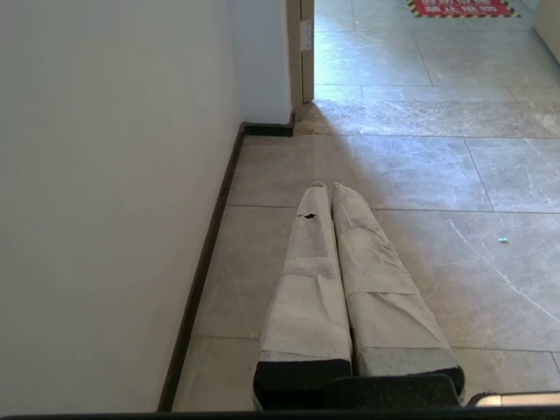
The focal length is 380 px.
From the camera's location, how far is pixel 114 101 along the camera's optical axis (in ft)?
1.768

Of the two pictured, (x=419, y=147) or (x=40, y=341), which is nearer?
(x=40, y=341)

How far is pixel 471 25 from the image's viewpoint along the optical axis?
2062 millimetres

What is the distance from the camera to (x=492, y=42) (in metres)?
1.880

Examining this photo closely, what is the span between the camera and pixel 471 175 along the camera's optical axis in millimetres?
1160

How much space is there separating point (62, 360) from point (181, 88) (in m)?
0.545

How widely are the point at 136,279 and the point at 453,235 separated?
2.589ft

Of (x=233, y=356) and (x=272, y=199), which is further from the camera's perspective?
(x=272, y=199)

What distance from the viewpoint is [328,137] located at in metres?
1.348

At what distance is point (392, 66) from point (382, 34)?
0.400 meters

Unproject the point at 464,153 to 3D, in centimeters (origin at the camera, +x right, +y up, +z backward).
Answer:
(61.3, 18.6, -123.9)

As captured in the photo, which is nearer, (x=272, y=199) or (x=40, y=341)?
(x=40, y=341)

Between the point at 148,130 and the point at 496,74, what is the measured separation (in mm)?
1601

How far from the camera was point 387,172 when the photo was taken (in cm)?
119.8

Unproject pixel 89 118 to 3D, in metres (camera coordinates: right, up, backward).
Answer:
(-0.235, 0.113, -0.482)

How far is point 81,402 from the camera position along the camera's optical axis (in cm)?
48.2

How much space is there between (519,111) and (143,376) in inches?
59.73

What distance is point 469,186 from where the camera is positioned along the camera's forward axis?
1126 millimetres

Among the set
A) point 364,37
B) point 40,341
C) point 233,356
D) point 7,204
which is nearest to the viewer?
point 7,204

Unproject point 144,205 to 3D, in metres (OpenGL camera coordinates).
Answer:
(-0.222, 0.008, -0.639)

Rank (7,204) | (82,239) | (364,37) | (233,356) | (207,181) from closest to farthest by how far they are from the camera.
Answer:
(7,204), (82,239), (233,356), (207,181), (364,37)

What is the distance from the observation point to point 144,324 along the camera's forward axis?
64.7 centimetres

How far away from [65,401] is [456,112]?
1.467 m
